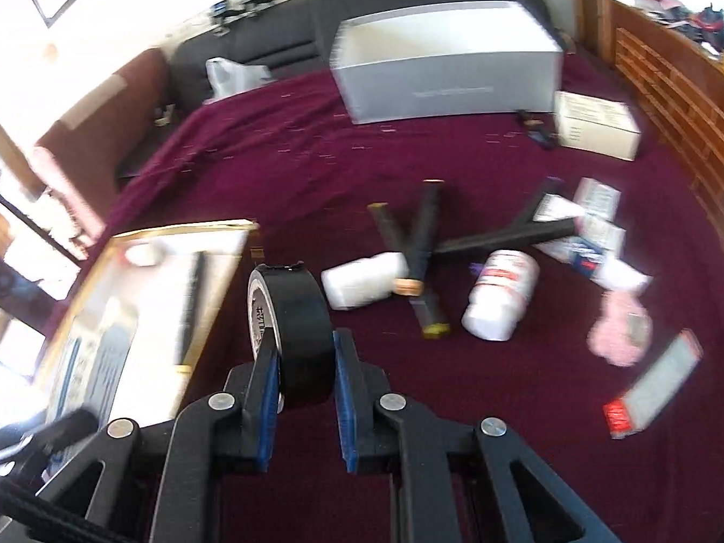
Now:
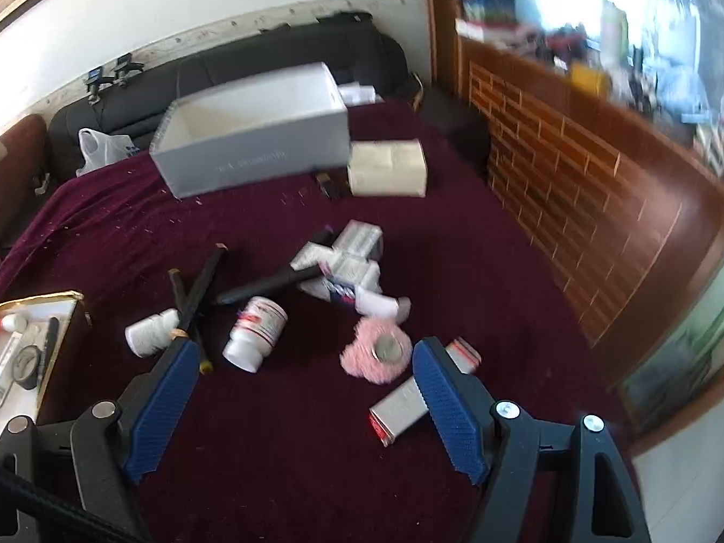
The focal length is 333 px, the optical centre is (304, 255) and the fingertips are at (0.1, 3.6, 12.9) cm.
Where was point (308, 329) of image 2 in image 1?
[549, 295]
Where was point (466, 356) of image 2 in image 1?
[692, 348]
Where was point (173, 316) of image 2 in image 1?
[395, 262]
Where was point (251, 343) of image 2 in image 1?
[509, 306]
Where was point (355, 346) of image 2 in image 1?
[606, 322]
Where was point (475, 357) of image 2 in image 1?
[698, 350]
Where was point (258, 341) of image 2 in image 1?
[517, 304]
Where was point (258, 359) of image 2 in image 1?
[512, 324]
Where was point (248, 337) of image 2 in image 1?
[506, 298]
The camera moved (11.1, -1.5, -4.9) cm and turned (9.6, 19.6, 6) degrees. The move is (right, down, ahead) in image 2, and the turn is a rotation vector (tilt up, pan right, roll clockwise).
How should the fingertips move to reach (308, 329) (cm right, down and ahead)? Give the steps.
Same point in image 1: (549, 295)
Lens distortion: too large to triangulate
Depth: about 29.9 cm
Right of the camera = (x - centre x) * depth / focal length = (308 - 304) * 29.9 / 333 = 0.4 cm
Down from the camera = (y - centre y) * depth / focal length = (329 - 255) * 29.9 / 333 = 6.6 cm
Offset = (right, down, depth) - fingertips = (0.4, 6.6, 29.9) - (0.1, 3.6, 12.9) = (0.3, 3.0, 17.0) cm
Would the fingertips close on that exact spot? no
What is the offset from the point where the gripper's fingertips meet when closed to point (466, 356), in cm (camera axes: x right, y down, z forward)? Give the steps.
Same point in image 1: (692, 348)
Lens distortion: too large to triangulate
Depth: about 22.2 cm
Right of the camera: about 12.3 cm
Down from the camera: about 7.6 cm
Offset = (right, down, depth) - fingertips = (12.3, 7.6, 22.2) - (0.1, 3.6, 12.9) = (12.2, 4.0, 9.3) cm
Would the fingertips close on that exact spot? no
